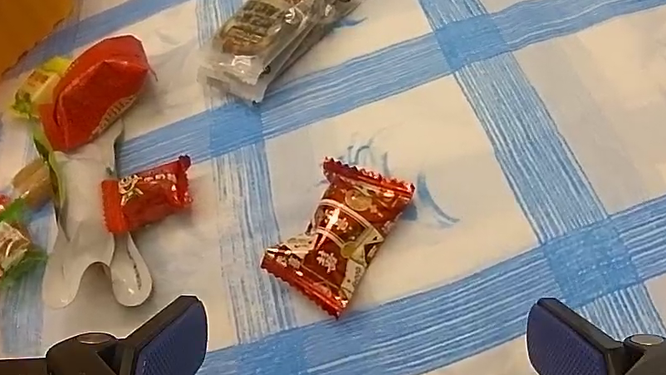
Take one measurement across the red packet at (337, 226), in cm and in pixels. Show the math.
Actual size ≈ 5.0 cm
Opposite edges: (299, 290), (371, 171)
Size in pixels = √((371 - 299)² + (290 - 171)²) = 139 px
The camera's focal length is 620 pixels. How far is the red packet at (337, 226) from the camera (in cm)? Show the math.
Depth = focal length × actual size / size in pixels = 620 × 5.0 / 139 = 22.3 cm
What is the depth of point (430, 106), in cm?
25.1
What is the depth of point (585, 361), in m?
0.10
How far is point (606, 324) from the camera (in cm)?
18.3
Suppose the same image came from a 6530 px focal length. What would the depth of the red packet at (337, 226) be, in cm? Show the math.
Depth = focal length × actual size / size in pixels = 6530 × 5.0 / 139 = 234.9 cm
